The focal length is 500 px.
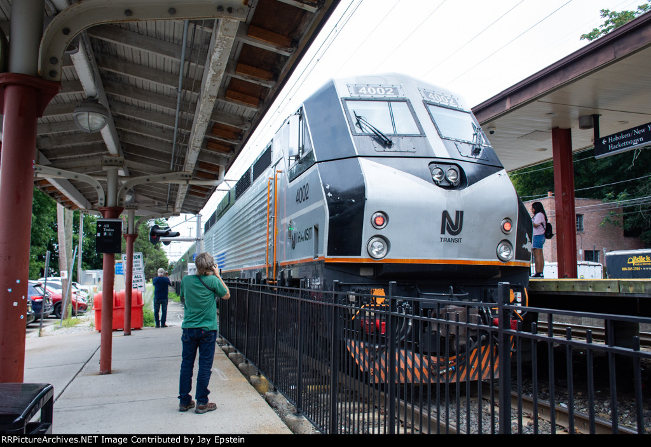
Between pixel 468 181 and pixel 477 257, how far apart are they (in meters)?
0.92

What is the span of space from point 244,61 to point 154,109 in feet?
8.99

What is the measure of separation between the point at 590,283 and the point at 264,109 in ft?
16.0

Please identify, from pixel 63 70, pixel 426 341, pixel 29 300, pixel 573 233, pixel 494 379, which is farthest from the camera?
pixel 29 300

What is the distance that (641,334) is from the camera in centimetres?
1014

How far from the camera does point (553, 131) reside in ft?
38.6

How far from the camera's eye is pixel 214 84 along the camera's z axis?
543 centimetres

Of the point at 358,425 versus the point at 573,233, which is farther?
the point at 573,233

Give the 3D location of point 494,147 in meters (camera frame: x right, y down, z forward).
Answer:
(4.58, -2.06, 13.55)

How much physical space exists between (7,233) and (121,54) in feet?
10.8

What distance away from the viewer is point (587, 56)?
8.57 metres

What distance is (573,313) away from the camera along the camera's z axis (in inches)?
96.7

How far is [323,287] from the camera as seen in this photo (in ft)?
18.5

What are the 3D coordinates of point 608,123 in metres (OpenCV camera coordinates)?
(6.51, -2.31, 11.55)

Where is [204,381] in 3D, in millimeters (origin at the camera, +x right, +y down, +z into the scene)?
(-1306, 1707, 5410)

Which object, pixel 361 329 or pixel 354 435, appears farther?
pixel 361 329

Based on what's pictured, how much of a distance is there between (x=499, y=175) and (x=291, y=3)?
3498mm

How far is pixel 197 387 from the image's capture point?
5465 mm

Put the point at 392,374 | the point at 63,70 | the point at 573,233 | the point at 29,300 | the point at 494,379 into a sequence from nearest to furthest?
the point at 494,379
the point at 392,374
the point at 63,70
the point at 573,233
the point at 29,300

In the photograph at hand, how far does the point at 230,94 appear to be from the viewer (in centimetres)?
648

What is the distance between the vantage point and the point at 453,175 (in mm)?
6113

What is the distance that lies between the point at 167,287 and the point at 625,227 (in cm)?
3614

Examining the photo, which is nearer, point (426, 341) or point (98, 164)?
point (426, 341)
